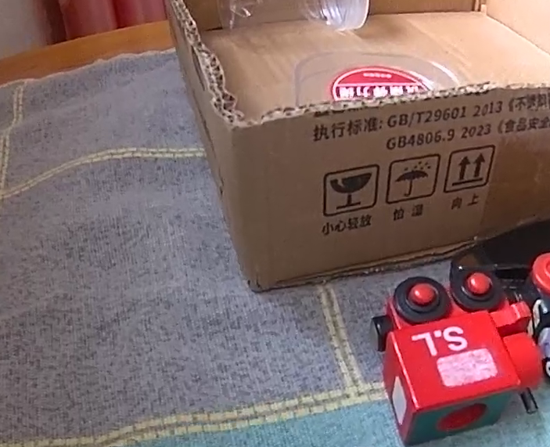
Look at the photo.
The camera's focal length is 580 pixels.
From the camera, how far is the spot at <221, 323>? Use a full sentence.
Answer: From where the picture was taken, the spot at <221, 323> is about 8.5 inches away.
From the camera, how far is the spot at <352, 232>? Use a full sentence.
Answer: From where the picture was taken, the spot at <352, 232> is about 8.5 inches away.
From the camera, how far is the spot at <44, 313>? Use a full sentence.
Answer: From where the picture was taken, the spot at <44, 313> is about 8.7 inches away.
